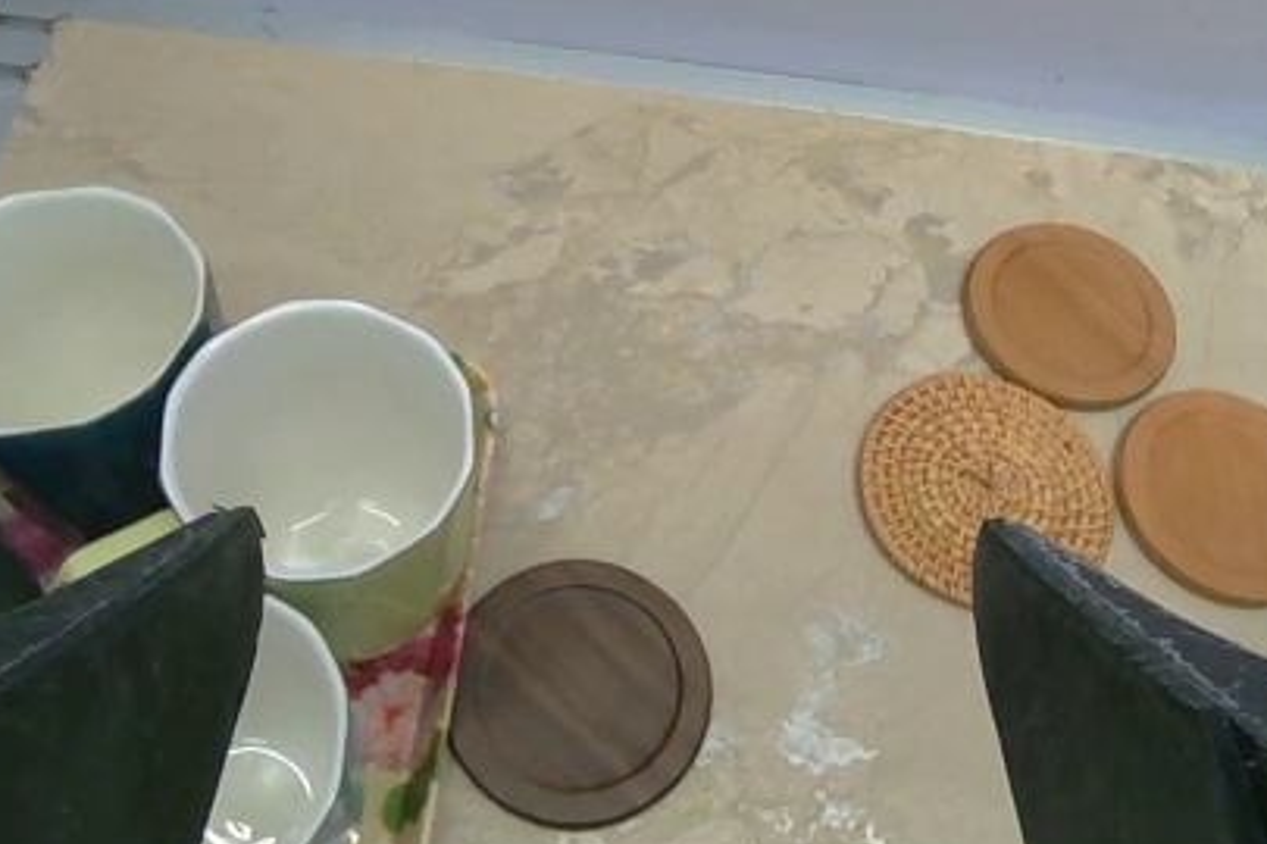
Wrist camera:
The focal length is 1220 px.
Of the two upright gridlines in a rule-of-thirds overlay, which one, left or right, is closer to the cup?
left
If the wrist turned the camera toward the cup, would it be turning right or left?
left
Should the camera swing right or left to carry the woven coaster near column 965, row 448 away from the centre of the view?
left
